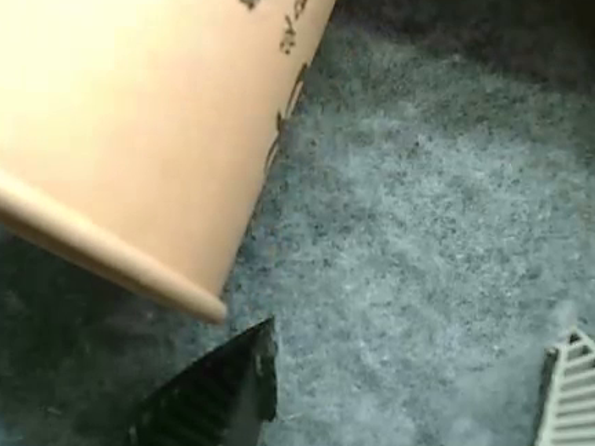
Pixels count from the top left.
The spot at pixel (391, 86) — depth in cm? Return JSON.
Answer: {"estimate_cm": 14.4}
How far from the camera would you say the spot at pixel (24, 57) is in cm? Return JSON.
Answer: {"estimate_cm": 7.6}
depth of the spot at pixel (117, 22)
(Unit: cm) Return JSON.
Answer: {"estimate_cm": 8.1}
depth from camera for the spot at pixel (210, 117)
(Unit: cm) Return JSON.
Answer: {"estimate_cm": 8.9}
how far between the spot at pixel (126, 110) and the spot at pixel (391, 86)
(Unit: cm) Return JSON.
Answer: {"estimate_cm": 7.9}
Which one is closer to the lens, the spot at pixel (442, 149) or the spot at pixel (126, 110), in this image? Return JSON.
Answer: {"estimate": "spot at pixel (126, 110)"}
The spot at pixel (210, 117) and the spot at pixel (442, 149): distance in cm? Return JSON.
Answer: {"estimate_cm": 7.1}
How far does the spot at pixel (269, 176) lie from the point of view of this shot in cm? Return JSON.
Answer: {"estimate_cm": 14.0}
